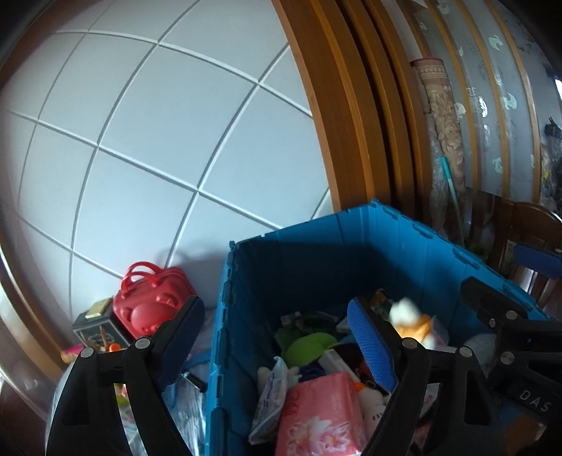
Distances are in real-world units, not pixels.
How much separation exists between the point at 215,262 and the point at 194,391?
0.449 metres

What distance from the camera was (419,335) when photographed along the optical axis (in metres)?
0.246

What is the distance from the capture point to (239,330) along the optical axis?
299 millimetres

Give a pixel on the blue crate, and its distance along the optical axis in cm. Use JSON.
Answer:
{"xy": [316, 266], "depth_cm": 57.6}

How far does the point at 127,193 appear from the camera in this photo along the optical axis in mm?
585

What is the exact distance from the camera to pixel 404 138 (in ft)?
2.073

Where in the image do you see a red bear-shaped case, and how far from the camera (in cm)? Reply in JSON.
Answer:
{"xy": [151, 305], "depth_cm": 56.2}

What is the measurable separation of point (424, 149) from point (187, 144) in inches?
35.33

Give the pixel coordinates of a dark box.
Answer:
(94,330)

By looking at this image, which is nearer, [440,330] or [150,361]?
[150,361]

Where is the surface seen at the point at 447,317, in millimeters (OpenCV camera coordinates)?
(307, 140, 282)

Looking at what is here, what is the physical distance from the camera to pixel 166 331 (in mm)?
78

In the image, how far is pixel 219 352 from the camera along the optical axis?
224 mm

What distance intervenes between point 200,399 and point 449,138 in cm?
137.3

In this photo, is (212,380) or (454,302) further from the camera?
(454,302)

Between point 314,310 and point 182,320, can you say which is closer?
point 182,320

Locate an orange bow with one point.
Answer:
(416, 330)

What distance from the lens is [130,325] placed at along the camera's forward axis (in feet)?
1.854

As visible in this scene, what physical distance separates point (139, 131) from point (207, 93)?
0.250 meters

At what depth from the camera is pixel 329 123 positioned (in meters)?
0.589

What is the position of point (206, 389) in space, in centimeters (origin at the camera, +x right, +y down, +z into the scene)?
(-18.5, 39.4, 44.8)

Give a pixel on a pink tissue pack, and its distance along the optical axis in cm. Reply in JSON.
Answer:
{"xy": [319, 417], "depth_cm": 14.9}
